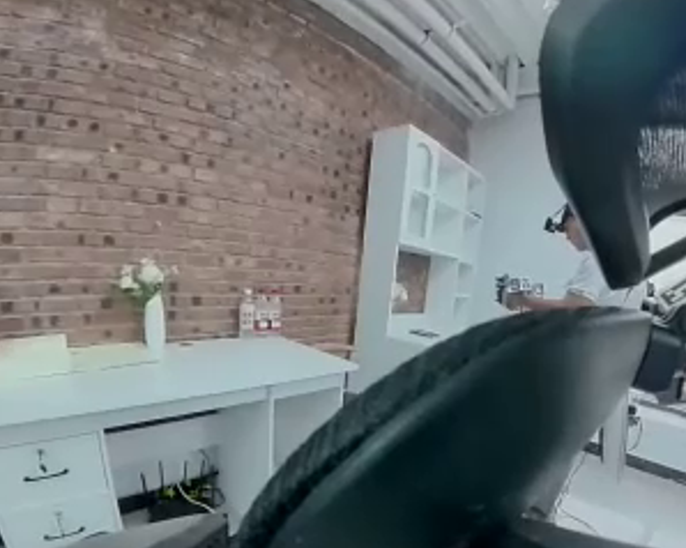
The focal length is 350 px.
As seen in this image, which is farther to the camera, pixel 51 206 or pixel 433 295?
pixel 433 295

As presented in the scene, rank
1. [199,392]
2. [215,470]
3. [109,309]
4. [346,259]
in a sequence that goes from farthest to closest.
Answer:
[346,259], [215,470], [109,309], [199,392]

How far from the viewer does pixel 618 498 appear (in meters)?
1.63

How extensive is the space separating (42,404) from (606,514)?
109.54 inches

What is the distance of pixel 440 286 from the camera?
256.0cm

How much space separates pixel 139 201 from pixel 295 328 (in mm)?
990

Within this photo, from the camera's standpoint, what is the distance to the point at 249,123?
5.315 feet

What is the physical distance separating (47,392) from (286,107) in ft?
5.29

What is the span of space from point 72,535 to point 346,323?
1734 mm

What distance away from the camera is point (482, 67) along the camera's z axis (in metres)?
2.23

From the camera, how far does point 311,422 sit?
1274mm

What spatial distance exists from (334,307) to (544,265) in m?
1.83

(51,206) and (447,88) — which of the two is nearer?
(51,206)

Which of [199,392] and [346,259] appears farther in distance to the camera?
[346,259]

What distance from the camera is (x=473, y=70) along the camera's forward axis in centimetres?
228.3

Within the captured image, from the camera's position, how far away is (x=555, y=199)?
2617 millimetres

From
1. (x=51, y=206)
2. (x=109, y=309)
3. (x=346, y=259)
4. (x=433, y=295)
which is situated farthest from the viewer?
(x=433, y=295)

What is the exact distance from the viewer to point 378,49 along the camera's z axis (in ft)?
7.20

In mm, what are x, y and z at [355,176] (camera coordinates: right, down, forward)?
(74, -592, 2116)

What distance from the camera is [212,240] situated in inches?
60.25

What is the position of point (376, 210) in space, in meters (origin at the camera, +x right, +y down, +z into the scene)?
(0.194, -0.376, 2.071)

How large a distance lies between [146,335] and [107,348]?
0.16 metres

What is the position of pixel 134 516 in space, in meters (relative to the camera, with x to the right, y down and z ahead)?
(-0.918, 0.996, 1.126)
